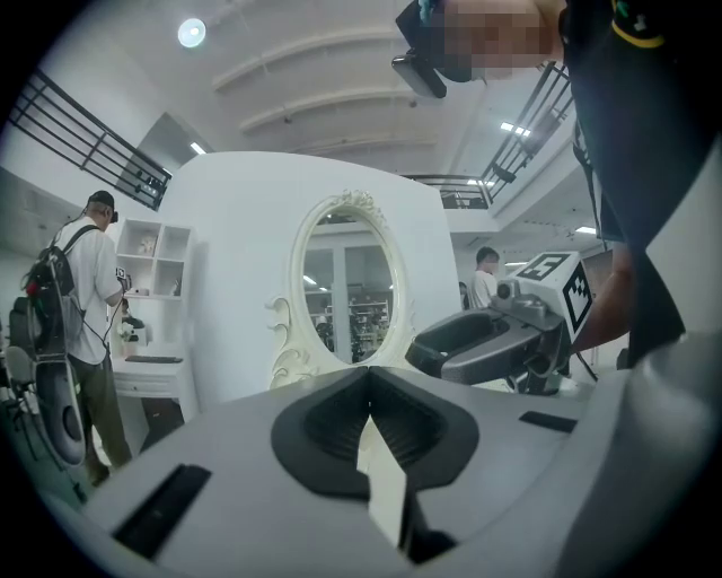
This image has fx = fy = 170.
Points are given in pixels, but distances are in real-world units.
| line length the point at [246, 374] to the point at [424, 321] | 5 feet |
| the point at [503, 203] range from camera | 8 feet |
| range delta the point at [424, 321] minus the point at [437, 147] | -10 feet |
